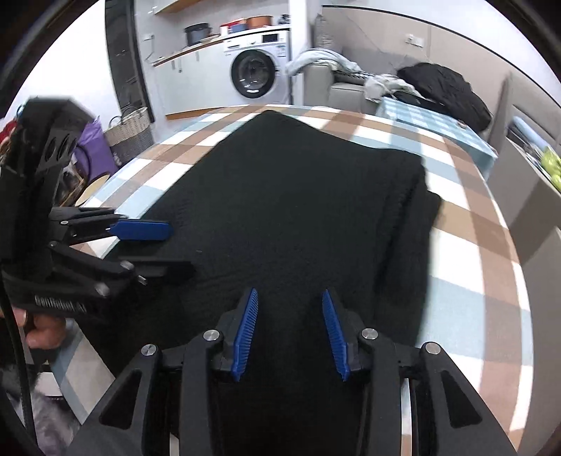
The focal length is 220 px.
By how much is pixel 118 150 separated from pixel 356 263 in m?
1.71

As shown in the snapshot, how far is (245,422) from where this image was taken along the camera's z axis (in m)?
0.09

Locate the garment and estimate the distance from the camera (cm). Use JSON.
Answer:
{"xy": [298, 210], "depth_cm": 18.8}

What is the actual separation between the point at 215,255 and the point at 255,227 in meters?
0.04

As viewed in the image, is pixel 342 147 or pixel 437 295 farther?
pixel 342 147

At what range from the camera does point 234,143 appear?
0.895 ft

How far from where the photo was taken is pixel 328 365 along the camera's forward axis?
0.358 feet

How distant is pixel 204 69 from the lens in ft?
5.22

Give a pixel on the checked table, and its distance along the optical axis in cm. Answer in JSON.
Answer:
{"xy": [473, 246], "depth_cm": 17.5}

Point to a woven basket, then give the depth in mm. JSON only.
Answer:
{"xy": [130, 133], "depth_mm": 1012}

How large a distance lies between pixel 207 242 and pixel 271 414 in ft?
0.45

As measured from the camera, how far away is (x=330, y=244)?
0.535ft

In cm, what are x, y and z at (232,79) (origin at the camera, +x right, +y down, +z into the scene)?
(-54.1, -152.6, 155.5)

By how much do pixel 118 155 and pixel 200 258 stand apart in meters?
1.64

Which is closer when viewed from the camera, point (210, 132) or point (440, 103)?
point (210, 132)

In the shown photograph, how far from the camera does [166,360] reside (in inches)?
2.38

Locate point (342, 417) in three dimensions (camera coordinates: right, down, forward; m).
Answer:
(0.029, 0.099, 0.086)

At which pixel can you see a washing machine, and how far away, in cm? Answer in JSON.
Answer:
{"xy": [256, 75], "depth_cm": 154.2}

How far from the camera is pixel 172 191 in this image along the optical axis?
22.0 cm

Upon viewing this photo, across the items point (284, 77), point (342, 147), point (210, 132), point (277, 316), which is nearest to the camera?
point (277, 316)

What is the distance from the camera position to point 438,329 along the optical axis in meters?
0.12
